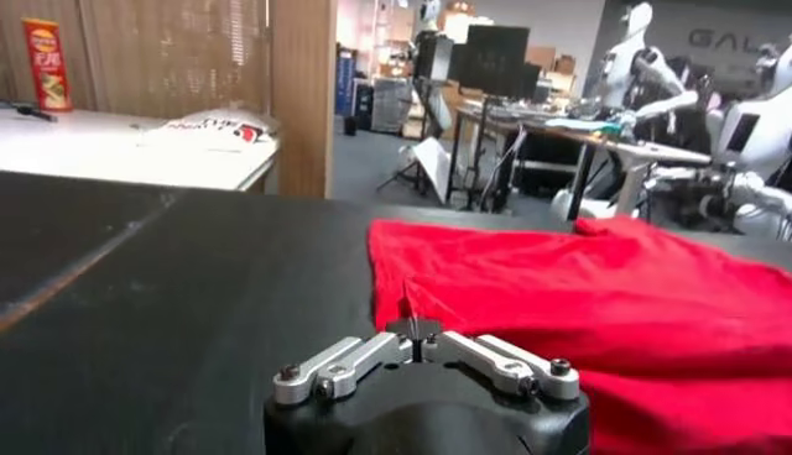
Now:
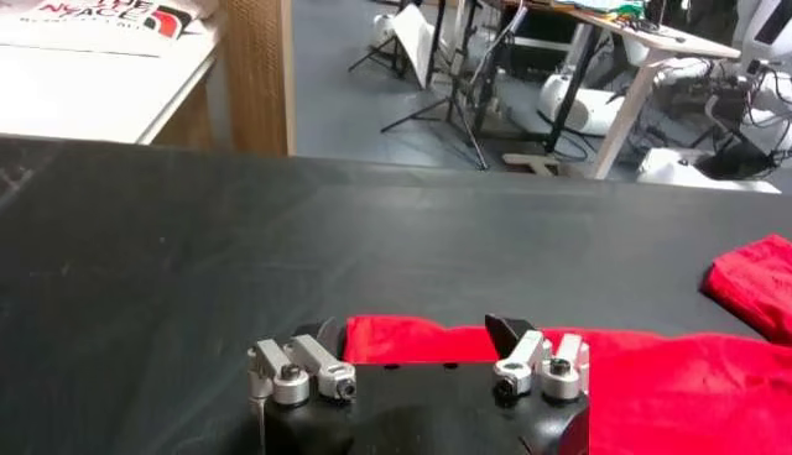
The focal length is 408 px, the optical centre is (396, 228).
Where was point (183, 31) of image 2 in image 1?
[257, 139]
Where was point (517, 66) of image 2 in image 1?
[529, 184]
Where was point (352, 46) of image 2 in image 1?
[379, 171]
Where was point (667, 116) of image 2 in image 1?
[678, 225]
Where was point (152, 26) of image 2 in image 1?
[238, 134]
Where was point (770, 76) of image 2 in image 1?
[740, 175]
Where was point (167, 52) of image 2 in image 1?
[246, 150]
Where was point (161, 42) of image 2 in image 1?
[243, 144]
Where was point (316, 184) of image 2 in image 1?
[349, 211]
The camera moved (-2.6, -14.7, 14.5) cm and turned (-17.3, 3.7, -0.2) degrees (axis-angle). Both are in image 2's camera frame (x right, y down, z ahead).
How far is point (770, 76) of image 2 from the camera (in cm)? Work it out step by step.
Match in image 1: (740, 175)
Lens distortion: small
Corrected for the turn = (740, 175) rotated by (17.3, -3.7, 0.2) degrees = (725, 48)
Parallax in x = 725 - 770 = -45 px
Pixels from centre = 725 - 396 = 329 px
Depth = (focal length · move right - pixels from centre · move ahead) / parallax = (408 · (-2.6) - 329 · 14.5) / (-45) = (-1060.8 - 4770.5) / (-45) = -5831.3 / (-45) = 129.6 cm
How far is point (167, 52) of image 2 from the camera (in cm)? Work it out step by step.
Match in image 1: (246, 150)
Lens distortion: small
Corrected for the turn = (246, 150) rotated by (17.3, -3.7, 0.2) degrees = (196, 5)
Parallax in y = 5 - 52 = -47 px
Pixels from centre = 5 - 228 = -223 px
Depth = (focal length · move down - pixels from centre · move ahead) / parallax = (408 · (-14.7) - (-223) · 14.5) / (-47) = (-5997.6 - (-3233.5)) / (-47) = -2764.1 / (-47) = 58.8 cm
